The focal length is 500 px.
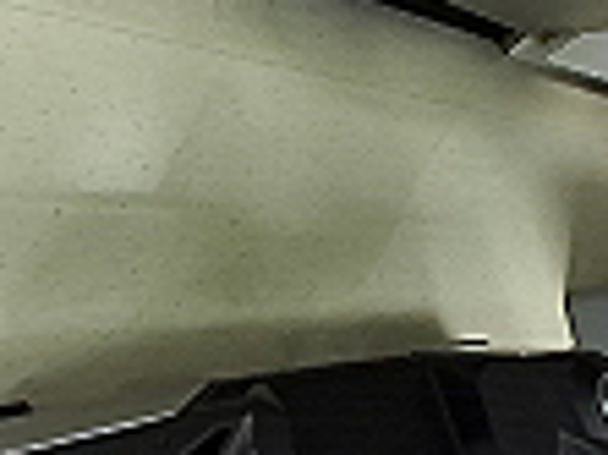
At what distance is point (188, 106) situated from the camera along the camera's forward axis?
0.742 m

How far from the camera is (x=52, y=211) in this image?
617mm

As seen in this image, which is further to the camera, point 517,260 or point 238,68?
point 517,260

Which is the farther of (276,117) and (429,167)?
(429,167)

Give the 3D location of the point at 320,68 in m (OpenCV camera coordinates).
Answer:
(0.030, -0.281, 0.881)

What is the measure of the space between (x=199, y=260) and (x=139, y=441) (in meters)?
0.372

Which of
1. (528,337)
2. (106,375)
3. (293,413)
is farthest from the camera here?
(528,337)

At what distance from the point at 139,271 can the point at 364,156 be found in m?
0.426

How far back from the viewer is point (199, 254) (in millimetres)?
680

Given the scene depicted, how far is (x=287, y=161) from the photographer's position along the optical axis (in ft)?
2.592

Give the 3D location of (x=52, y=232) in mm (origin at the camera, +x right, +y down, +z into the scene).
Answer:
(-301, 7, 609)

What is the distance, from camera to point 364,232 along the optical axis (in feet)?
2.675

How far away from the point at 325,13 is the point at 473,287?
57.4 centimetres

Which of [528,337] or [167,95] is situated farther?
[528,337]

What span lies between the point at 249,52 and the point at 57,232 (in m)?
0.415

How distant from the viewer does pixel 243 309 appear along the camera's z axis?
68.2 centimetres

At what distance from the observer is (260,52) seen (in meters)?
0.830

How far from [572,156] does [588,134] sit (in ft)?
0.388

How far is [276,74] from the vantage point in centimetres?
83.2

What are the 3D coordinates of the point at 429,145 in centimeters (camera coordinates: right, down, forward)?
(24.3, -15.9, 95.2)

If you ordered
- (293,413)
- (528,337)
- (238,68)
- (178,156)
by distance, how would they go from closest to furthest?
(293,413) → (178,156) → (238,68) → (528,337)

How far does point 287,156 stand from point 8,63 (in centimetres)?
39.0

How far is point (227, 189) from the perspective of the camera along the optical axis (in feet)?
2.393
